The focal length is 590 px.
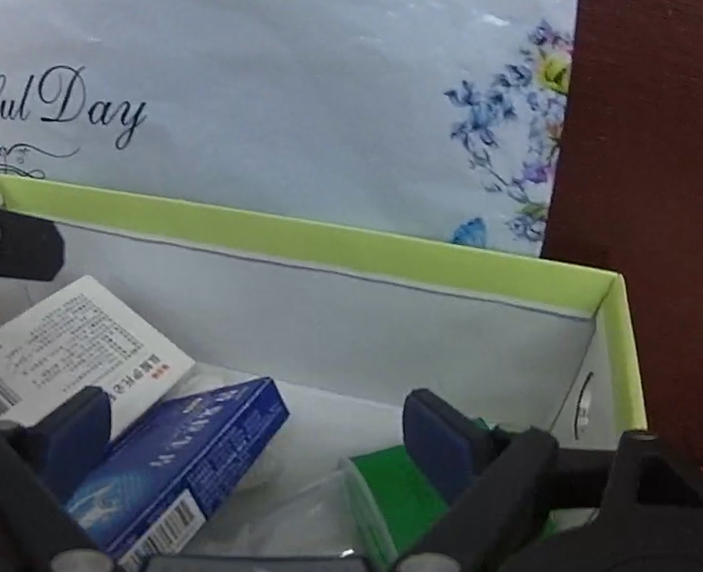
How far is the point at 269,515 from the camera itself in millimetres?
211

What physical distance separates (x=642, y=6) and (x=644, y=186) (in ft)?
0.206

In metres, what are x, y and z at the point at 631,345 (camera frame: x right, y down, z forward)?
(0.089, 0.019, 0.172)

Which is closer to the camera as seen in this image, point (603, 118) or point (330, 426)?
point (603, 118)

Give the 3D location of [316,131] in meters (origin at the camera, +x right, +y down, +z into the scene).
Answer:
(-0.012, -0.055, 0.206)

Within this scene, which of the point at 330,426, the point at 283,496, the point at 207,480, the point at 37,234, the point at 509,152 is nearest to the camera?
the point at 37,234

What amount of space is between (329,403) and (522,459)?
17.6 cm

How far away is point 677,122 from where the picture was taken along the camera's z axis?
0.581 ft

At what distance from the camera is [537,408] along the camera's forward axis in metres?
0.238

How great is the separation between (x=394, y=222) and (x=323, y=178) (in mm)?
31

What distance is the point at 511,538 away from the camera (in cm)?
7.2

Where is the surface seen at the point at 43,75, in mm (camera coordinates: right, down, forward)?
(-128, -89, 214)

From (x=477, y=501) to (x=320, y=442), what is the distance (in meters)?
0.170

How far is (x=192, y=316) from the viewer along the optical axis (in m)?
0.256

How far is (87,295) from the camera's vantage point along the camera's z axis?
23.9cm

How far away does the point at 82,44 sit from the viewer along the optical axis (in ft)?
0.667

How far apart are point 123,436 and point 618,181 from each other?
0.202 m

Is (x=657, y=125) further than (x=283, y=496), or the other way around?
(x=283, y=496)

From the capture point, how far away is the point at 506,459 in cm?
8.8

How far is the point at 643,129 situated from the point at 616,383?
0.279 ft

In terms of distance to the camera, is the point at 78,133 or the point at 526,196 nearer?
the point at 526,196

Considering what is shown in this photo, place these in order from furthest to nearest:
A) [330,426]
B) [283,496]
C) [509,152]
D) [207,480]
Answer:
1. [330,426]
2. [283,496]
3. [509,152]
4. [207,480]

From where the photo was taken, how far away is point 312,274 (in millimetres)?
229
